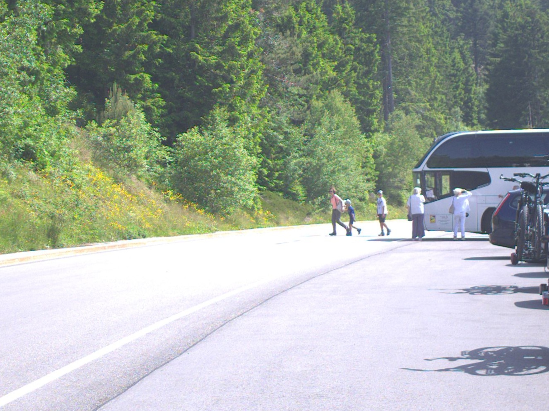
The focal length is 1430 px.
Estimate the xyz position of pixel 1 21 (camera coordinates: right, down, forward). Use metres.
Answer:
(-8.49, -5.70, 44.41)

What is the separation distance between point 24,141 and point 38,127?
2.23ft

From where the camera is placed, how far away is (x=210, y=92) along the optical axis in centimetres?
7174

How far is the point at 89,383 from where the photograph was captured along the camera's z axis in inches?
424

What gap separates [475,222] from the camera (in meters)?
44.2

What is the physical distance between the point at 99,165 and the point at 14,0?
1163 centimetres

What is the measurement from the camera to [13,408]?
9709mm

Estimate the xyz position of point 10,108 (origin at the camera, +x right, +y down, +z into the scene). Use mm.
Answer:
(-8357, -3046, 45227)

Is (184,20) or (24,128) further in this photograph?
(184,20)

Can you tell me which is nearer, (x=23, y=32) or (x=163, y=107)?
(x=23, y=32)

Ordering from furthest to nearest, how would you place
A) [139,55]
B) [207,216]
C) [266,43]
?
[266,43]
[139,55]
[207,216]

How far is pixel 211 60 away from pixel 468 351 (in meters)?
59.6

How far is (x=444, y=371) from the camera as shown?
11.3 m

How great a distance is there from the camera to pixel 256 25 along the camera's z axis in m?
74.6

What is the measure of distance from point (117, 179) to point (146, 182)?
448 centimetres

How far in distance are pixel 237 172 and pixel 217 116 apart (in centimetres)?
788

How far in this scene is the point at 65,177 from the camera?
49.3 metres

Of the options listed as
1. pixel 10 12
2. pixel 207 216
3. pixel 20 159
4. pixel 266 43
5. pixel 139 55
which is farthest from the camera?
pixel 266 43

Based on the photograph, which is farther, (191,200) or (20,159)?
(191,200)

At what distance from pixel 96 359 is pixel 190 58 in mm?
60775

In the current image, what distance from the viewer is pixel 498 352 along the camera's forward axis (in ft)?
40.4

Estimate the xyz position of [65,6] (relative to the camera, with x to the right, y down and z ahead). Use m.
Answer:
(-7.75, -7.35, 52.89)

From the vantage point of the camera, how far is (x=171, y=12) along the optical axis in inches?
2826
